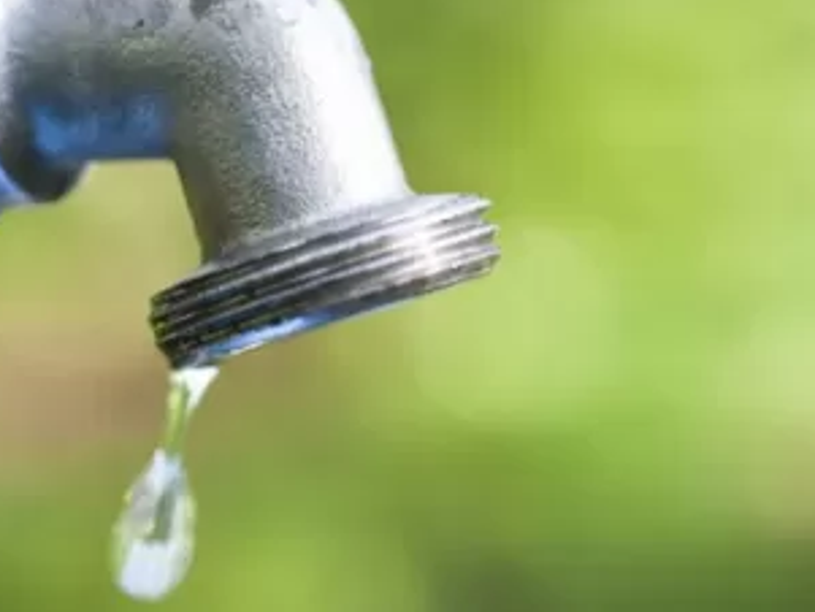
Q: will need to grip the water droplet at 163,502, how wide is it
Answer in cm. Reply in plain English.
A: Measured across, the water droplet at 163,502 comes to 0.6 centimeters.
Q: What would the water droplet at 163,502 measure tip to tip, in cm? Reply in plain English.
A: The estimated length of the water droplet at 163,502 is 2.0 centimeters.
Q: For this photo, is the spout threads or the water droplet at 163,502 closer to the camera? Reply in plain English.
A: For the spout threads versus the water droplet at 163,502, closer to the camera is the spout threads.
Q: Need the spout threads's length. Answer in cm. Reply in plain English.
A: Judging from the image, the spout threads is about 2.5 centimeters long.
